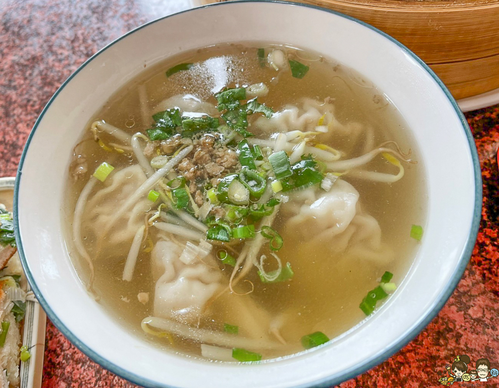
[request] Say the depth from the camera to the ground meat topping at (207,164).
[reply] 211 mm.
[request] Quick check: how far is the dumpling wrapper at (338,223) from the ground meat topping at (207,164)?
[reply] 58 mm.
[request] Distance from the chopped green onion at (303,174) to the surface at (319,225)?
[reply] 21 mm.
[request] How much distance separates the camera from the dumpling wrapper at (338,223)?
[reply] 207 mm.
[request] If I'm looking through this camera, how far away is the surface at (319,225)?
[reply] 208 mm.
